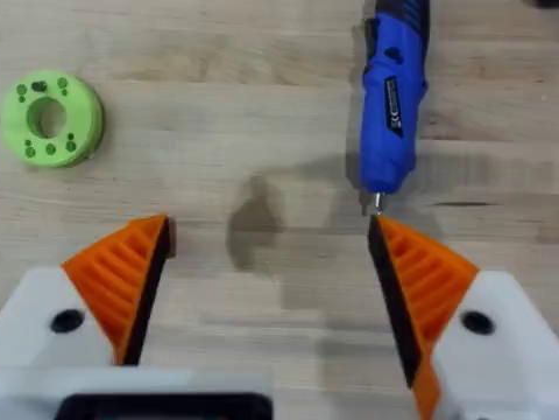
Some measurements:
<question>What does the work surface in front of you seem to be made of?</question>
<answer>Wood</answer>
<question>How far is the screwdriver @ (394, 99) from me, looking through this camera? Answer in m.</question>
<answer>0.36</answer>
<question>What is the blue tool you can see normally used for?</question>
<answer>Driving screws</answer>
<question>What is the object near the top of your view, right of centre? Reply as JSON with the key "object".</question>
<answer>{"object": "blue electric screwdriver"}</answer>
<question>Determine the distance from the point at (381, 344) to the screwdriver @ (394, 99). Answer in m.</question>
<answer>0.23</answer>
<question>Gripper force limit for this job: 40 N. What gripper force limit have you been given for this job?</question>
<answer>40 N</answer>
